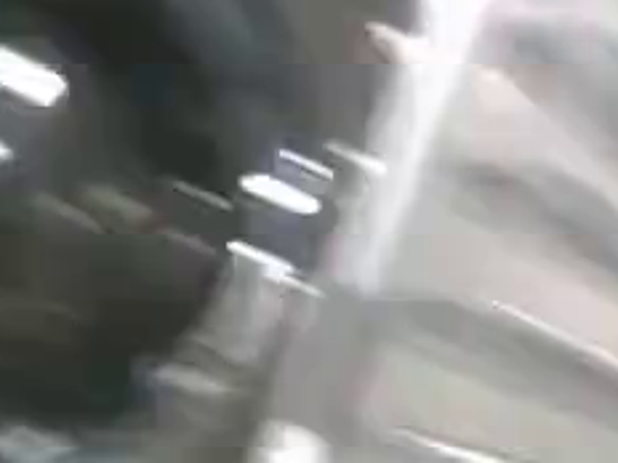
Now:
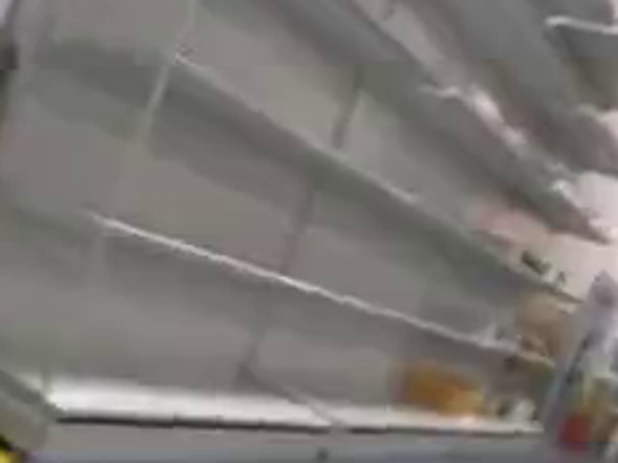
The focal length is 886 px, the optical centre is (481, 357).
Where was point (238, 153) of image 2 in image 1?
[550, 376]
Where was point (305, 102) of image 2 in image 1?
[609, 326]
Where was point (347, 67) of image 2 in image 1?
out of view
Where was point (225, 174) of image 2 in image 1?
[539, 396]
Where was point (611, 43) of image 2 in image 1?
out of view
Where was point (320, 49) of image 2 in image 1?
out of view
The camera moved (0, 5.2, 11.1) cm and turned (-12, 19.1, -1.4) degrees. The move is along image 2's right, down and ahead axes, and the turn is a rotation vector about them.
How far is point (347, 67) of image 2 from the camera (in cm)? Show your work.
Match in image 1: out of view, so can't triangulate
Depth by eye ≈ 226.2 cm
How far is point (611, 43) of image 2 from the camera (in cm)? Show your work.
Match in image 1: out of view, so can't triangulate
Depth by eye ≈ 315.6 cm
